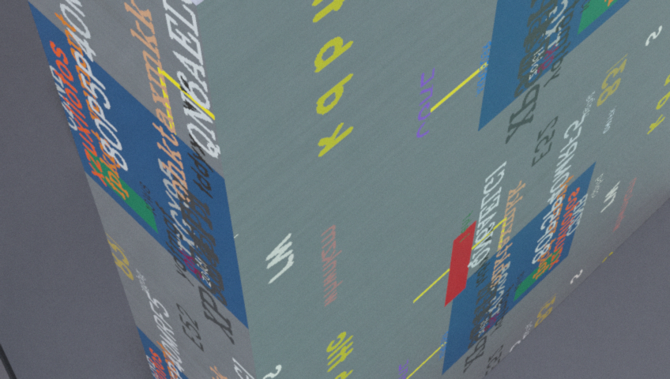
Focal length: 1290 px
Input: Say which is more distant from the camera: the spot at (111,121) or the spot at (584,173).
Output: spot at (584,173)
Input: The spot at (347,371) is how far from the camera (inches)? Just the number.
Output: 13.2
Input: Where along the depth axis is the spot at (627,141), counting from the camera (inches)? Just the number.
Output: 15.6
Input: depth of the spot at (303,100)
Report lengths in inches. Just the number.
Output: 8.6
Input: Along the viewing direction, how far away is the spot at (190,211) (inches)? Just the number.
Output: 9.6
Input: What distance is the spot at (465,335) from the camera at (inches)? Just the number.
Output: 15.8
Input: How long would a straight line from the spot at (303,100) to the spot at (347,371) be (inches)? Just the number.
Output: 5.2
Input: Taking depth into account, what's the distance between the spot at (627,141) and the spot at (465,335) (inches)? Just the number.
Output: 3.1
